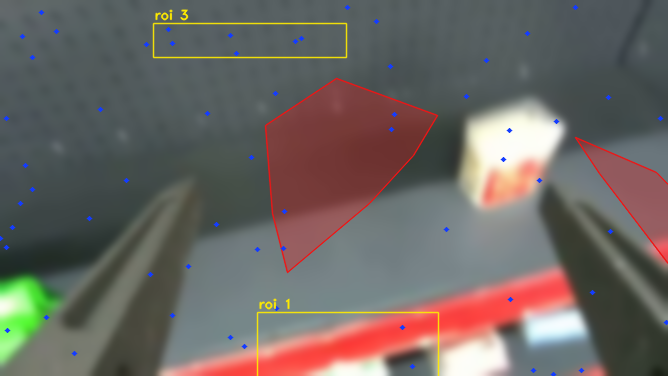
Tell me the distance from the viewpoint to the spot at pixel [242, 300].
415 millimetres.

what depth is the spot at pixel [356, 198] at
494 millimetres.

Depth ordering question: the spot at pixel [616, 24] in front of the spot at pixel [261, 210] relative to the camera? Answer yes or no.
No.

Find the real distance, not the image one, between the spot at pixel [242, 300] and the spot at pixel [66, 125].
308 millimetres.

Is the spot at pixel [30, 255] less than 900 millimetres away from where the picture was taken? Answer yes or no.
Yes.

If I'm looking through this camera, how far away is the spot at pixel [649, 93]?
577 millimetres.

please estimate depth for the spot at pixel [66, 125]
524 millimetres.

